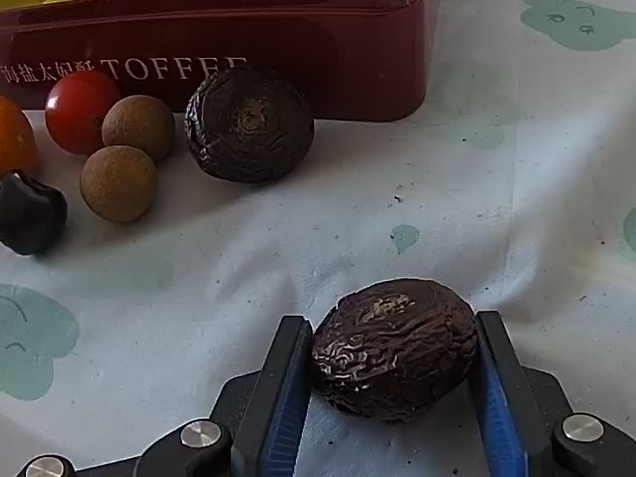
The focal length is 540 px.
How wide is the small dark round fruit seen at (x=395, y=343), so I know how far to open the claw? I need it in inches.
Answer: 1.4 inches
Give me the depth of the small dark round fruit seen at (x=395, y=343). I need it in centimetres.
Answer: 10.3 centimetres
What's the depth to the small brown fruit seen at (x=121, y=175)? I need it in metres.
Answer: 0.144 metres
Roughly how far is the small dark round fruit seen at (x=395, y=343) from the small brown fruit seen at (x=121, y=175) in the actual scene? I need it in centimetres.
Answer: 9.7 centimetres
